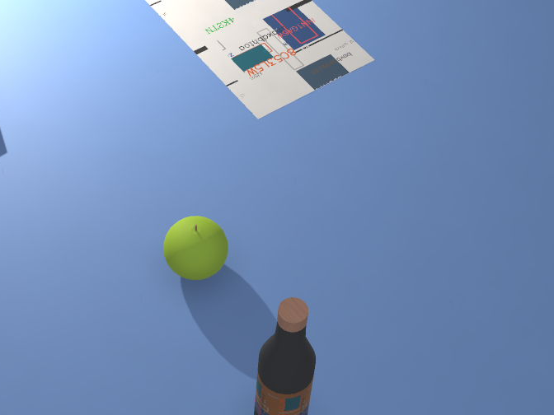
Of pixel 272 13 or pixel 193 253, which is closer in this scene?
pixel 193 253

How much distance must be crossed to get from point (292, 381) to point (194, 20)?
707 millimetres

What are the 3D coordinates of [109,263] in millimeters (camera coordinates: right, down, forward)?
(-208, 69, 1449)

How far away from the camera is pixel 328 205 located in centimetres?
152.4

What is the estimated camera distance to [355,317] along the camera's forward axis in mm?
1419

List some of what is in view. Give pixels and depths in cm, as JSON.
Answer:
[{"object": "bottle", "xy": [286, 364], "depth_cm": 118.8}]

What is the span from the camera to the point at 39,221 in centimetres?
148.2

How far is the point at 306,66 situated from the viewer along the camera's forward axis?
167.8 cm

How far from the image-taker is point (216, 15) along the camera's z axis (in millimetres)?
1732

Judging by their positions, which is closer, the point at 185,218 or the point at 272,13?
the point at 185,218

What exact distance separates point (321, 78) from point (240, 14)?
0.173 metres

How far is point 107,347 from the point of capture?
1.375 meters

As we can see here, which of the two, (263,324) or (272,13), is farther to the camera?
(272,13)

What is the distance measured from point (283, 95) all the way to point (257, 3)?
19.1 centimetres

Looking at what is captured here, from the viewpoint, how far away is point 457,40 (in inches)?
68.07

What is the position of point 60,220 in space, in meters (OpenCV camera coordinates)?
(-0.274, 0.016, 1.485)

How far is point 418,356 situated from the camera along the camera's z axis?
4.562 ft

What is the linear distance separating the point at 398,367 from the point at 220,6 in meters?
0.652
